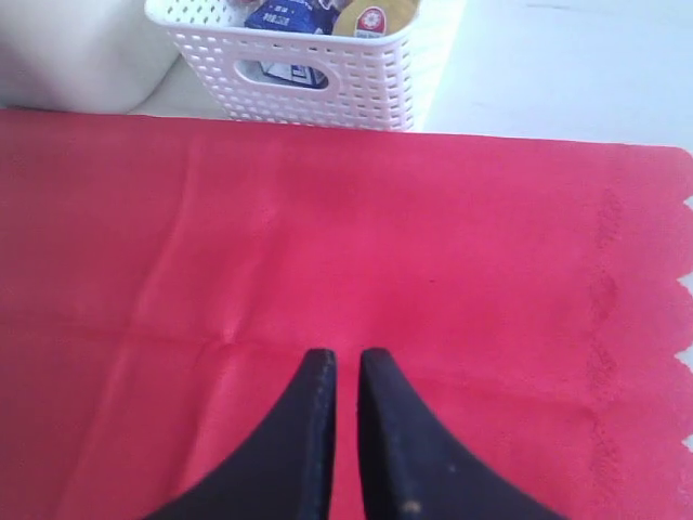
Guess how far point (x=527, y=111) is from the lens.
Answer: ~0.310 metres
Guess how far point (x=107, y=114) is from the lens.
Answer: ~0.363 metres
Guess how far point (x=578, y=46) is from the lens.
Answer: ~0.328 metres
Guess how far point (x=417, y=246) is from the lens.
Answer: ~0.275 metres
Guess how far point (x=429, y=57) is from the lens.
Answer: ~0.291 metres
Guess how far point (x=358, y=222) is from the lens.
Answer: ~0.288 metres
